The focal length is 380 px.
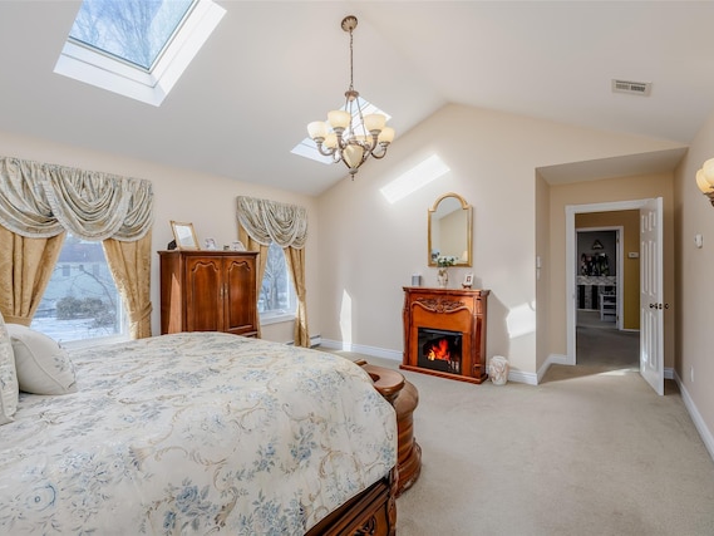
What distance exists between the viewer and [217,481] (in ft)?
3.69

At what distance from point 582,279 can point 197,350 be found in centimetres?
966

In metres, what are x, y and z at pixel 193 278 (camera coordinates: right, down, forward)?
(-1.57, 0.10, 3.77)

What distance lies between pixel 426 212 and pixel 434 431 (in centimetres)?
271

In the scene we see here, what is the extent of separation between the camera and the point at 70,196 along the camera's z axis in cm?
327

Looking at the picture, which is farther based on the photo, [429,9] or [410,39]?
[410,39]

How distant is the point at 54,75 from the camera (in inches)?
111

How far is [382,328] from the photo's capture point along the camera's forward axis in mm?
5243

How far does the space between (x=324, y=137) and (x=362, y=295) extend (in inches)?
115

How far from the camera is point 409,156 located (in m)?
4.89

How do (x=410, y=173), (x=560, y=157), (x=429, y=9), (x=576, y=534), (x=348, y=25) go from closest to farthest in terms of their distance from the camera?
1. (x=576, y=534)
2. (x=429, y=9)
3. (x=348, y=25)
4. (x=560, y=157)
5. (x=410, y=173)

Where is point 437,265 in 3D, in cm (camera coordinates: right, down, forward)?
(101, -3, 469)

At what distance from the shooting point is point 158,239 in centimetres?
398

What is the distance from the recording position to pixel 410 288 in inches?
182

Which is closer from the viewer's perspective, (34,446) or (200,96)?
(34,446)

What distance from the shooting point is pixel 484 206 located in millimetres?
4365

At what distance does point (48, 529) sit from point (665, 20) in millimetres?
3074

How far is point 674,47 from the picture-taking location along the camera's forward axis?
205 centimetres

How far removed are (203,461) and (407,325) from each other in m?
3.71

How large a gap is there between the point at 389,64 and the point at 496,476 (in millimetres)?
3558

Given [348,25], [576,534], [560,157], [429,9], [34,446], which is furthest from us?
[560,157]

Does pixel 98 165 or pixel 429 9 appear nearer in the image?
pixel 429 9

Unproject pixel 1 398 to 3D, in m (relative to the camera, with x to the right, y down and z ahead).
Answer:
(-1.09, 0.40, 1.22)
